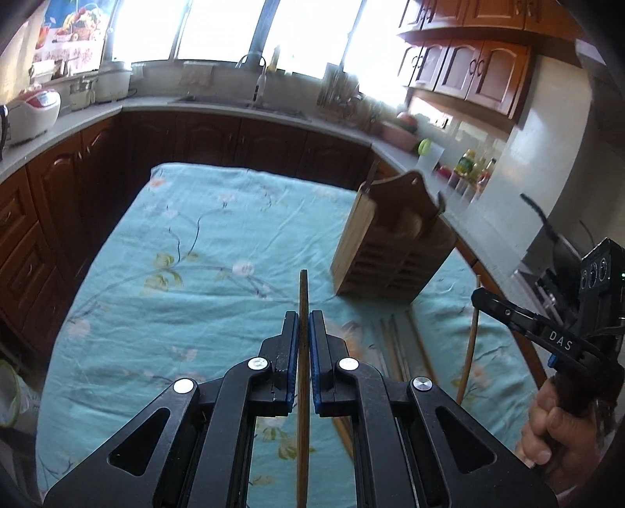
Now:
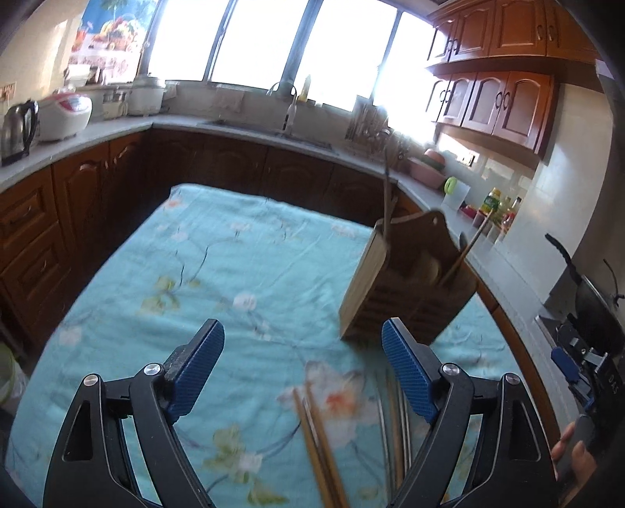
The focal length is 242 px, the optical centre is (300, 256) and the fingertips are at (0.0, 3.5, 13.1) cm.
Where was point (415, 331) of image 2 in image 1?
[403, 284]
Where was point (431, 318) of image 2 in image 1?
[416, 270]
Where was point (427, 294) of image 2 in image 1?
[411, 248]
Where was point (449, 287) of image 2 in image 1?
[431, 241]
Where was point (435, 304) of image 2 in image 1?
[419, 257]
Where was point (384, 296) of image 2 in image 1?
[373, 252]
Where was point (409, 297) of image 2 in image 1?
[396, 252]
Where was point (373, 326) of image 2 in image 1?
[365, 280]
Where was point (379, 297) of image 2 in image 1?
[369, 252]
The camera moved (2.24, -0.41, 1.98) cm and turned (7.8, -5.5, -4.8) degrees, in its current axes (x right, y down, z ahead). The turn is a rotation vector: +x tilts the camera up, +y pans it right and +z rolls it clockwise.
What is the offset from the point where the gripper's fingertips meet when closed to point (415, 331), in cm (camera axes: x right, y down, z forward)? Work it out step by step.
In image 1: (403, 284)
Lens distortion: too large to triangulate
Depth ≈ 28.3 cm
Right of the camera ≈ 15.1 cm
Down from the camera ≈ 10.0 cm
Offset = (right, down, depth) − fingertips = (15.1, 10.0, 28.3) − (0.0, 3.5, 13.1) = (15.1, 6.5, 15.2) cm
Between the fingers? no
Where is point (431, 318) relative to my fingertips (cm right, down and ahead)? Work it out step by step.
In image 1: (416, 270)
Lens distortion: too large to triangulate
Depth ≈ 26.8 cm
Right of the camera ≈ 16.6 cm
Down from the camera ≈ 7.9 cm
Offset = (right, down, depth) − fingertips = (16.6, 7.9, 26.8) − (0.0, 3.5, 13.1) = (16.6, 4.4, 13.7) cm
Between the fingers? no
